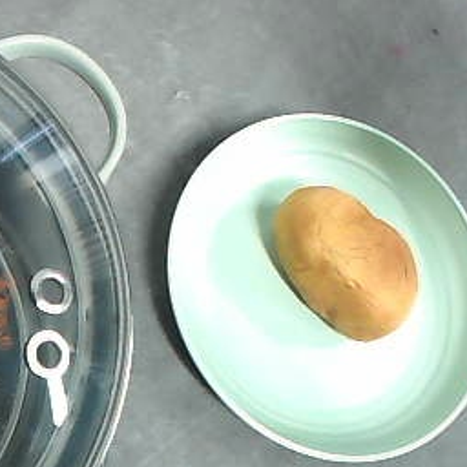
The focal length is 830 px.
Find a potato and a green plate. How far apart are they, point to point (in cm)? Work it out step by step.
Potato: pixel (345, 259), depth ~ 45.3 cm
Green plate: pixel (329, 396), depth ~ 47.7 cm
Offset across the image ~ 7.8 cm
Depth offset = 47.7 - 45.3 = 2.4 cm
Distance = sqrt(offset across the image**2 + depth offset**2) = sqrt(7.8**2 + 2.4**2) = 8.2 cm
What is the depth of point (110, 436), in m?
0.291
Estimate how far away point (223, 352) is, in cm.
46.5
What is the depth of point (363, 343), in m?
0.490
